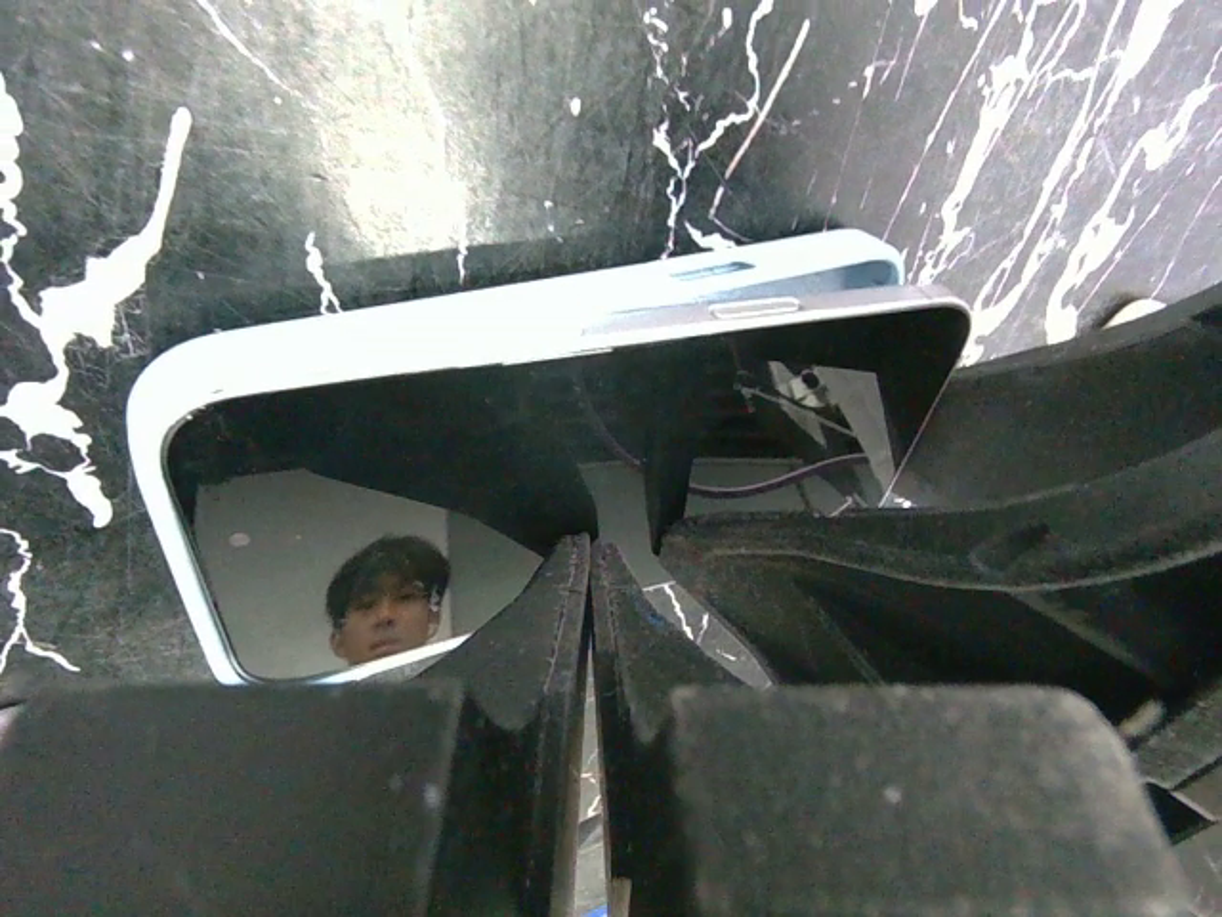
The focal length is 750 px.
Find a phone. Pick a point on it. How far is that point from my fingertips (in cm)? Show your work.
Where the fingertips would meet: at (587, 556), depth ≈ 14.9 cm
Phone: at (358, 478), depth ≈ 11.7 cm
Ahead = object depth − fingertip depth = 11.7 − 14.9 = -3.2 cm
Right of the fingertips ≈ -3.5 cm
Down from the fingertips ≈ -1.6 cm
Total distance = √(ahead² + right² + down²) = √((-3.2)² + (-3.5)² + (-1.6)²) = 5.0 cm
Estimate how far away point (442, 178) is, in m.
0.11
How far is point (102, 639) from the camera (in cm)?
12.9
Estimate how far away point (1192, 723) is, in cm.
7.7
